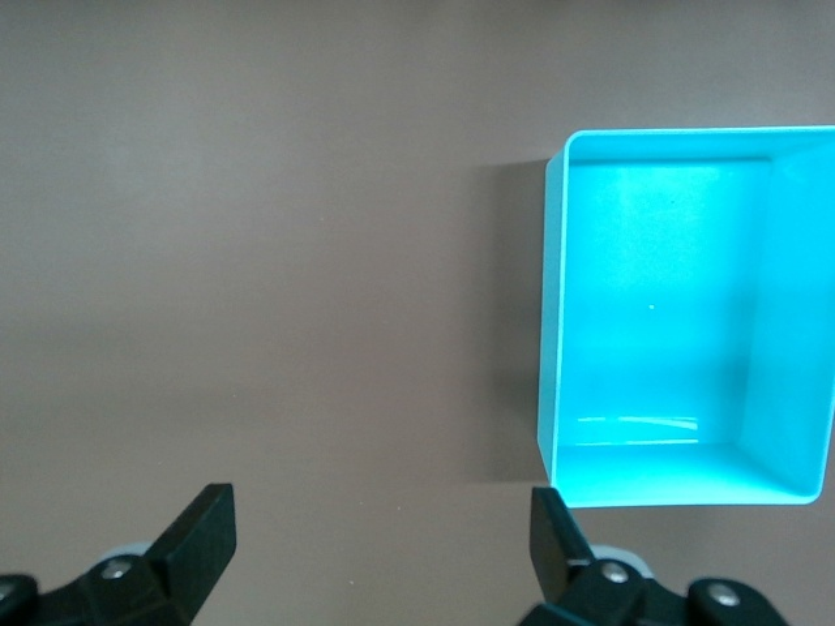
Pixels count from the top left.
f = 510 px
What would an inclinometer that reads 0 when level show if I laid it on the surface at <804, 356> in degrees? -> 87
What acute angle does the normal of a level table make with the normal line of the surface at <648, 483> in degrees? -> 88
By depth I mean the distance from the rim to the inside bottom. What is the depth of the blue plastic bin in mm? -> 97
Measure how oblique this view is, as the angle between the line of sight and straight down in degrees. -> 11
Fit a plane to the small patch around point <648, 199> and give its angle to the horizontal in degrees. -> 1
